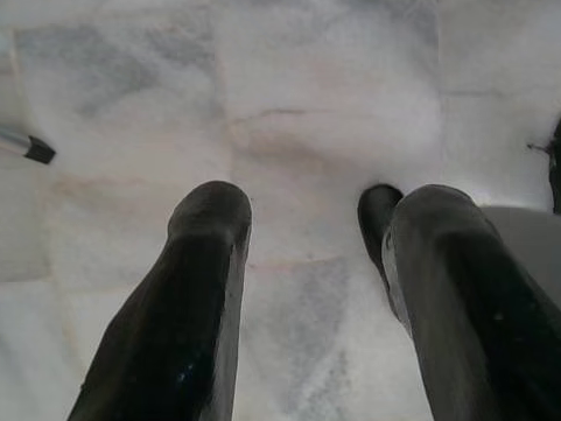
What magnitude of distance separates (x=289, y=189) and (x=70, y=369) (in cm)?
39.9

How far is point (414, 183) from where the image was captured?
0.594 meters

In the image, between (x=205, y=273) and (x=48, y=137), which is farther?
(x=48, y=137)

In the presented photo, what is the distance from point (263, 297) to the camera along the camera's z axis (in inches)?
24.69

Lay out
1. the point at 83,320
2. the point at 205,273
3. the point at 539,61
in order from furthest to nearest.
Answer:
the point at 83,320 → the point at 539,61 → the point at 205,273

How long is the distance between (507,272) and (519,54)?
23.42 inches

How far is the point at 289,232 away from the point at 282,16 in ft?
0.902

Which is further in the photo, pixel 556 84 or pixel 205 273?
pixel 556 84

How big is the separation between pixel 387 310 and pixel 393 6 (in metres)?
0.391

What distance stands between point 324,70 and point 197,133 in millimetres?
182

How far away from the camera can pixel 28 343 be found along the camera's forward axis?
0.656 m

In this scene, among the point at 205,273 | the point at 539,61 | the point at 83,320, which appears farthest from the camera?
the point at 83,320

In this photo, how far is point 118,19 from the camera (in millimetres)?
581

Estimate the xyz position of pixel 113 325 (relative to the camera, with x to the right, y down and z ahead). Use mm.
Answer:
(-23, 16, 65)

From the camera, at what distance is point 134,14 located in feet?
1.901

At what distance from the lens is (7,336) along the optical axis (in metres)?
0.656

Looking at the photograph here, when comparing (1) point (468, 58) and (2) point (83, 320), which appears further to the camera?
(2) point (83, 320)

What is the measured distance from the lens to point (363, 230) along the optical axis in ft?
1.947

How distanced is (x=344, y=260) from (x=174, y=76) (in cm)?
32.5

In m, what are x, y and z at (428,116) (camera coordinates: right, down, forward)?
(0.188, -0.120, 0.580)

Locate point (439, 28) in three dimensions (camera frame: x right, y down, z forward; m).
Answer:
(0.197, -0.226, 0.562)

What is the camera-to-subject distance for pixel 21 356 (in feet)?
2.164

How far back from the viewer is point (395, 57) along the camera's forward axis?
0.571m
